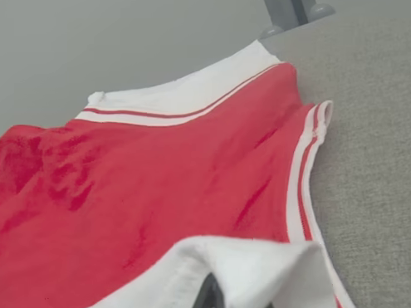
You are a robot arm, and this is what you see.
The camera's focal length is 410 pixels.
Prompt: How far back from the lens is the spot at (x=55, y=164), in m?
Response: 0.279 metres

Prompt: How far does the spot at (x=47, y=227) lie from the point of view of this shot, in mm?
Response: 263 millimetres

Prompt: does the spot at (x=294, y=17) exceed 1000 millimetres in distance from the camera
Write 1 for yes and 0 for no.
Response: 0

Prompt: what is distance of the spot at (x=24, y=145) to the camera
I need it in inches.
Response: 11.7 inches

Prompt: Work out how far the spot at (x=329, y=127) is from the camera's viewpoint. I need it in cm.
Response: 22.5 centimetres

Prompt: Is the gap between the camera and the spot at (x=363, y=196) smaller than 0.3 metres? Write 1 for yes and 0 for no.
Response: 1

